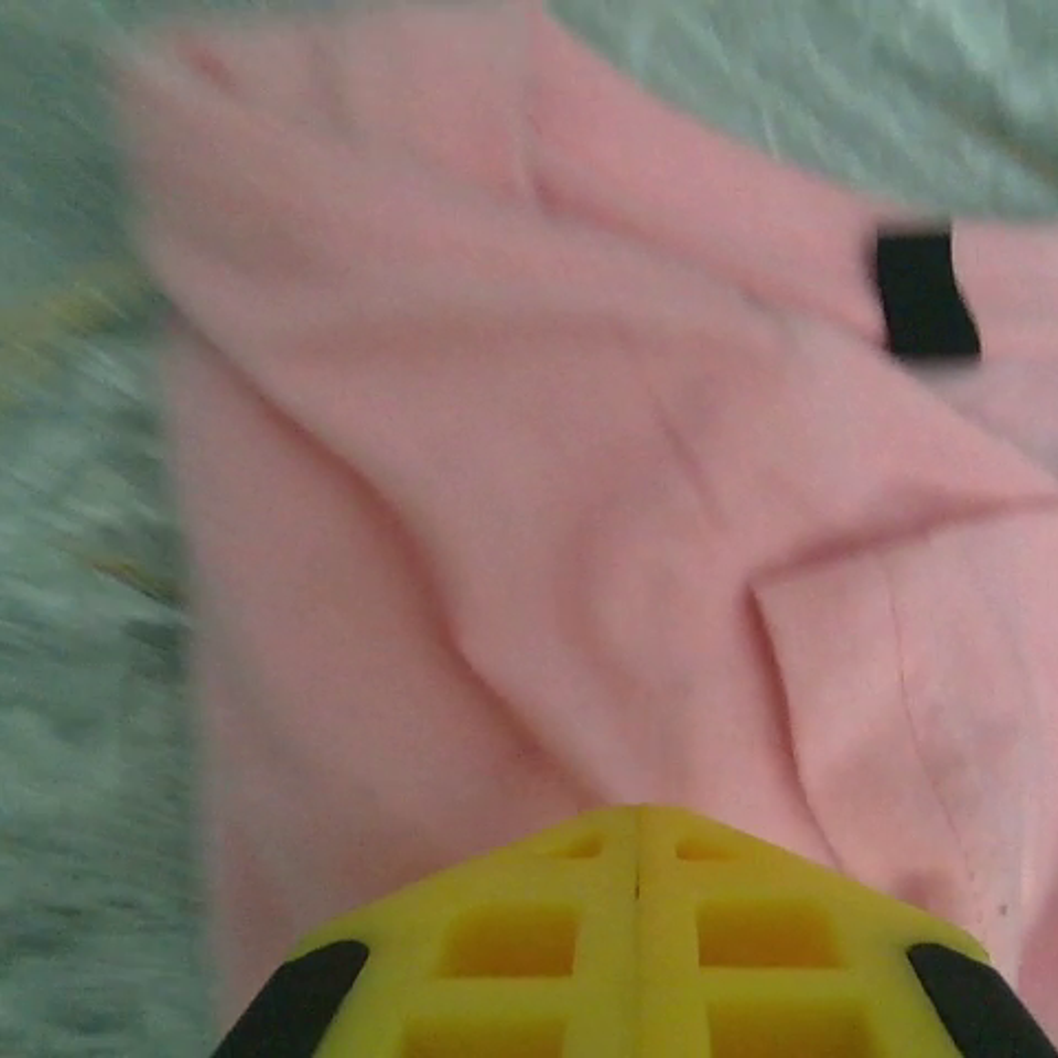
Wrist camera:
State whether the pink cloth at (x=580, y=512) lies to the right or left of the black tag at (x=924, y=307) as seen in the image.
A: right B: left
B: left
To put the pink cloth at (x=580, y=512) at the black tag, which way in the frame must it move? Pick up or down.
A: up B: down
A: up
